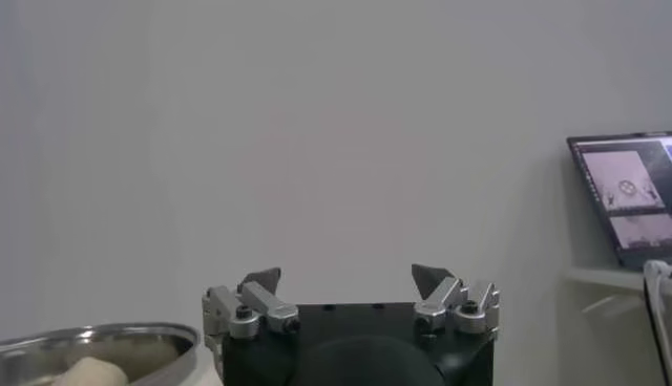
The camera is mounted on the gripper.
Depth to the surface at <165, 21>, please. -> 0.665 m.
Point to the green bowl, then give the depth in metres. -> I'd need a view that shows the green bowl, and this one doesn't.
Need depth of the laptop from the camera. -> 0.607 m.
